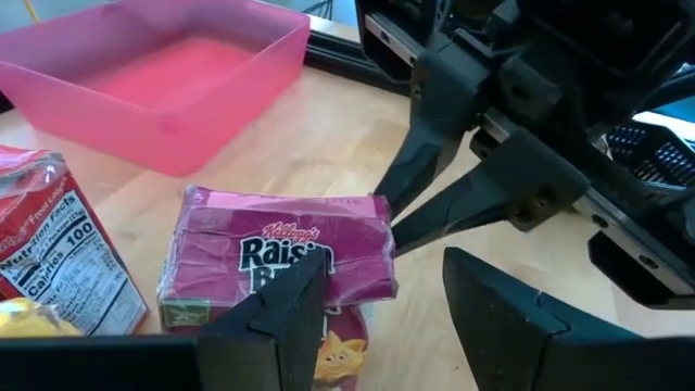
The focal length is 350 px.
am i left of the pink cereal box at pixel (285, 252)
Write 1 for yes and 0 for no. 0
